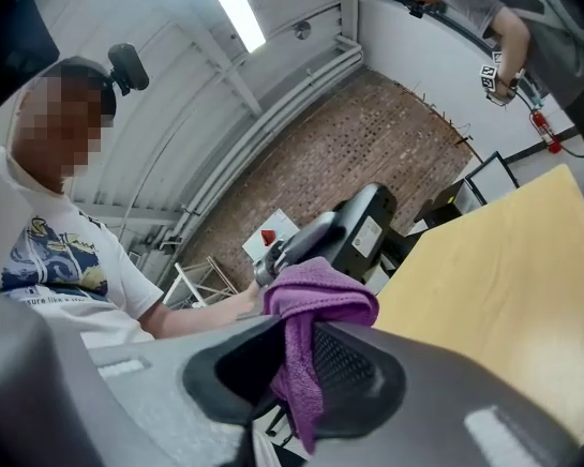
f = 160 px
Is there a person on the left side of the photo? Yes, there is.
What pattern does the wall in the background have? A brick pattern.
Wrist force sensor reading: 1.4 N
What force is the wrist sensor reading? The wrist force sensor reads 1.4 N.
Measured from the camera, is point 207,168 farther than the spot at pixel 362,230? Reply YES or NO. YES
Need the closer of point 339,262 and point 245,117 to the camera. Point 339,262.
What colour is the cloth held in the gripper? The cloth is purple.
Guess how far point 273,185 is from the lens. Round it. 2.1 metres.
